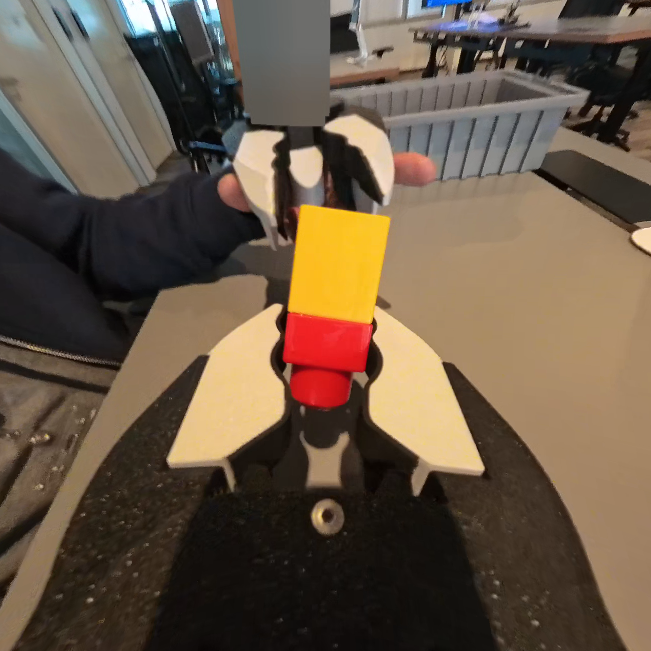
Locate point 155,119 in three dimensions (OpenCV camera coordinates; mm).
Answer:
(-2025, -2458, 3259)

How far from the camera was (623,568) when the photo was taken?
145 millimetres

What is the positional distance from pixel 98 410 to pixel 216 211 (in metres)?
0.222

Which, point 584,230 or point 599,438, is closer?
point 599,438

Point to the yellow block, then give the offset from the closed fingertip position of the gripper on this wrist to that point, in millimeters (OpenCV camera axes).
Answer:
(338, 264), offset (4, -14, -46)

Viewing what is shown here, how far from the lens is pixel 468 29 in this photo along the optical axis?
2582 mm

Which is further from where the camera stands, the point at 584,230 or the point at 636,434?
the point at 584,230

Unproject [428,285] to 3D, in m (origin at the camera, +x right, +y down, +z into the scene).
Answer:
(0.114, -0.044, 0.303)

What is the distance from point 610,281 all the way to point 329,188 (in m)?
0.306

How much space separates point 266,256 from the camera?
0.374 meters

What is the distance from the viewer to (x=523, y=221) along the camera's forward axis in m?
0.368

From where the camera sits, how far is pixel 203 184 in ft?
0.898

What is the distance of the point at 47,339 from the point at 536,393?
0.431 m

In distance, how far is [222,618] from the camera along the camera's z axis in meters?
0.039

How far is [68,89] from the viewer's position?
209.2 cm

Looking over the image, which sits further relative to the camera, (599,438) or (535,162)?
(535,162)

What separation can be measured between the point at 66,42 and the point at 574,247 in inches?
138.37

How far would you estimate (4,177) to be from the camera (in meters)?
0.263

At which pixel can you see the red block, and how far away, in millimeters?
(326,341), 101 millimeters
